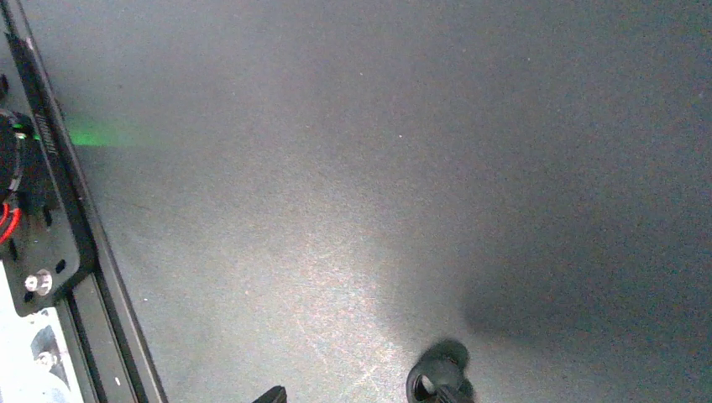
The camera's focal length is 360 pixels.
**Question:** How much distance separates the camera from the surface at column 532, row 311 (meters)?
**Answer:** 0.127

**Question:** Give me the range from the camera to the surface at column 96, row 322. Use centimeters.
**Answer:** 21.1

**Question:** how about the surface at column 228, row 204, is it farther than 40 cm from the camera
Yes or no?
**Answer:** No

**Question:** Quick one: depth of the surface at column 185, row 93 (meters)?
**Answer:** 0.201

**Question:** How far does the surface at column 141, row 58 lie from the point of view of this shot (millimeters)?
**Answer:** 217

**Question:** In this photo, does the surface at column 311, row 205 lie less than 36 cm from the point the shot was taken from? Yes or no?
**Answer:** Yes

